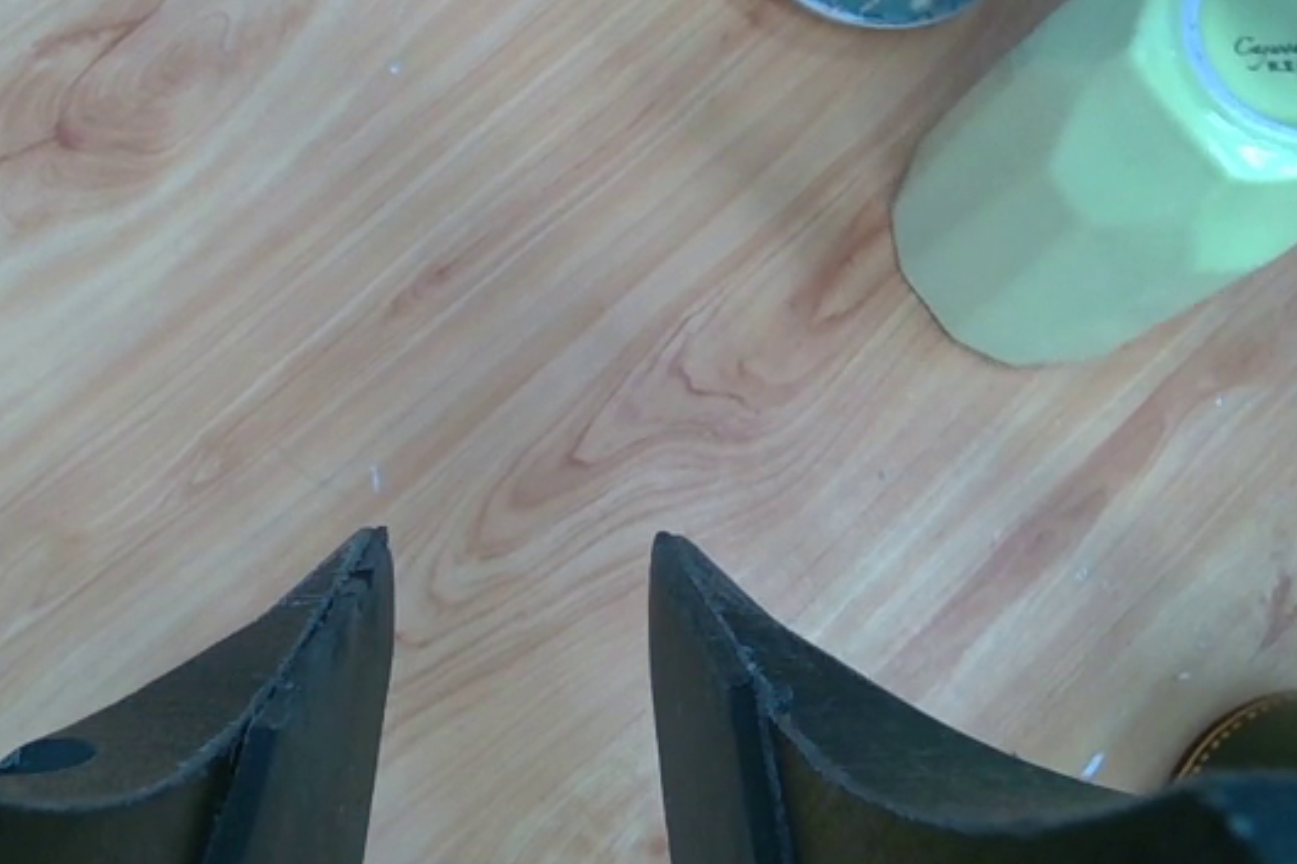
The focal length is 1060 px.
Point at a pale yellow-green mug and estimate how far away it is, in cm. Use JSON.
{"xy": [1183, 126], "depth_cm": 21.3}
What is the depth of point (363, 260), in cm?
31.2
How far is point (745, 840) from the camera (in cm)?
8.4
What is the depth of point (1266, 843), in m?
0.033
